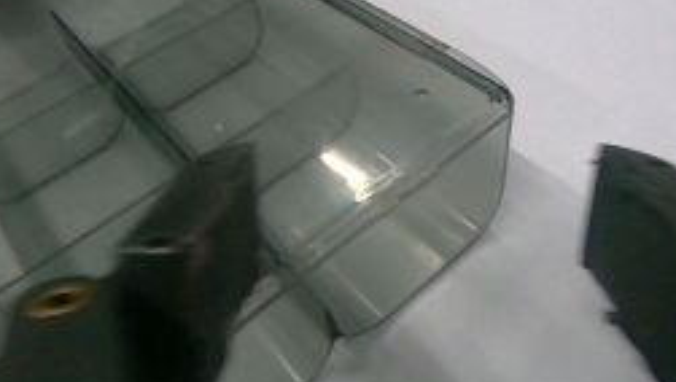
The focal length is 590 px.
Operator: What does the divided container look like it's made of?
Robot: It looks like clear, grey-tinted plastic.
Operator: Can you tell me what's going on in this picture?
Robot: A see-through, grey-tinted container with divided compartments sits on a pale surface. Two dark gripper fingers reach into view, one in front of the container and the other off to the right.
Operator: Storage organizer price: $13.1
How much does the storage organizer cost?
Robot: $13.1
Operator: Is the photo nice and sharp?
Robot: No, it looks rather soft and blurry.
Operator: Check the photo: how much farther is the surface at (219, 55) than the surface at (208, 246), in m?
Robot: roughly 0.163 m
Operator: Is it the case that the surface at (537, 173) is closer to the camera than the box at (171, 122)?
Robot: yes
